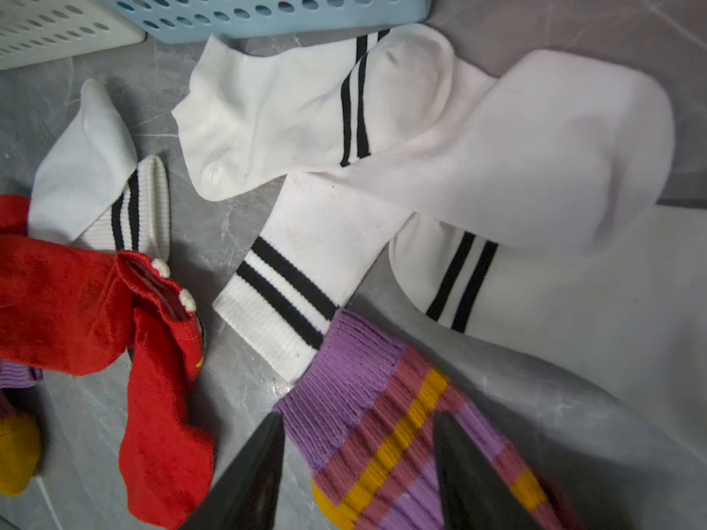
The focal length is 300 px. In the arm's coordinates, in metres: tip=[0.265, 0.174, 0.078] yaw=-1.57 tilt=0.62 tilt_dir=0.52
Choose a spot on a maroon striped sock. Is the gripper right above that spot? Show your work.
Maroon striped sock: at (377, 423)
Going straight down, the gripper lands at: (392, 370)
Offset right in the image ≈ -0.007 m
Offset up in the image ≈ -0.023 m
Image right, in the arm's axes = (cos(yaw), sin(yaw)) = (cos(-1.57), sin(-1.57)) = (0.001, -1.000)
Image up, in the arm's axes = (-sin(yaw), cos(yaw)) = (1.000, 0.001)
Move = offset right · image right + offset up · image up = -0.007 · (0.001, -1.000) + (-0.023) · (1.000, 0.001) = (-0.023, 0.007) m
Target = tip + move = (0.265, 0.174) + (-0.023, 0.007) = (0.242, 0.181) m
Distance to move = √((-0.023)² + 0.007²) = 0.024 m
Lined up (within 0.02 m)? 0.024 ≥ 0.02, so no
